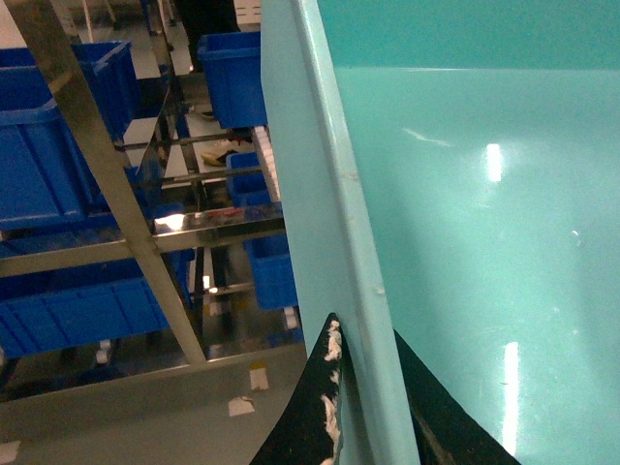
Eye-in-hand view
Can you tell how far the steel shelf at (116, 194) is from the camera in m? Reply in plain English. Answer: That's 0.516m.
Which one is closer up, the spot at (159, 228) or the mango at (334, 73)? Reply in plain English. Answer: The camera can't see the mango from here.
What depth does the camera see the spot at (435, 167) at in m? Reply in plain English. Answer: That's 0.185m.
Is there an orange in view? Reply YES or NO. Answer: NO
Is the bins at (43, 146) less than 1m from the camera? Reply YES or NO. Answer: YES
